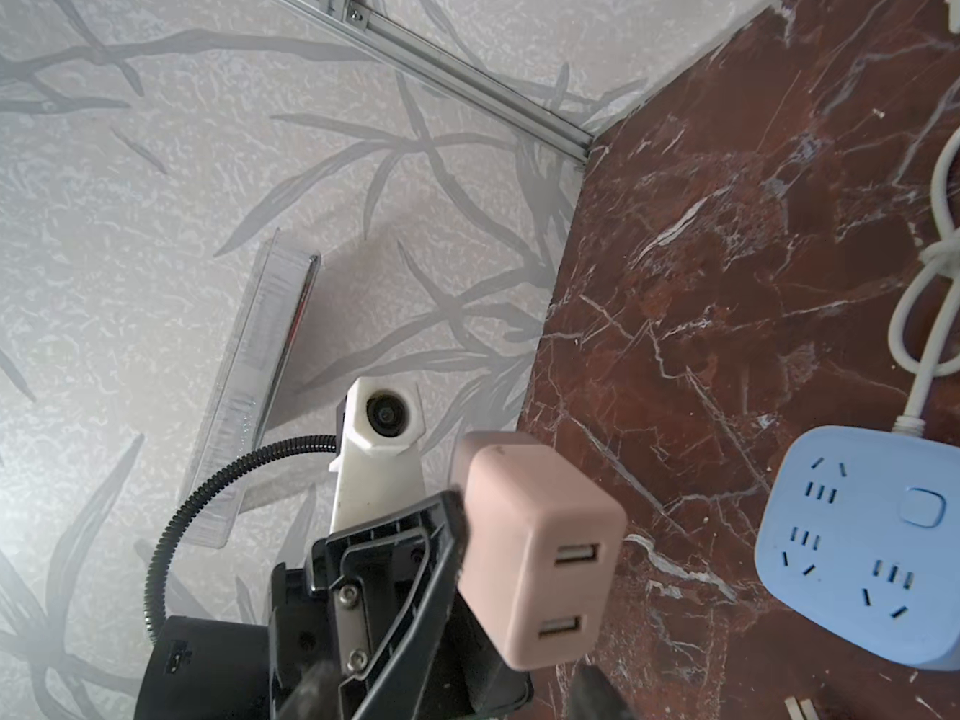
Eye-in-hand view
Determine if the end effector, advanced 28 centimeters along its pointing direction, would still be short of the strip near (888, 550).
no

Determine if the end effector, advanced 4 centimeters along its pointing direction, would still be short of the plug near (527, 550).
no

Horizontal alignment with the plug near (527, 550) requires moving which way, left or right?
Right, no doubt.

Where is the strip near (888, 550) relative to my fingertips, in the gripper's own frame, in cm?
Move 21.3 centimeters to the right, 7.3 centimeters down and 11.5 centimeters forward.

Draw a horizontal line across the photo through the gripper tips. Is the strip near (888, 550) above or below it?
In the photo, the strip near (888, 550) is above the gripper tips.

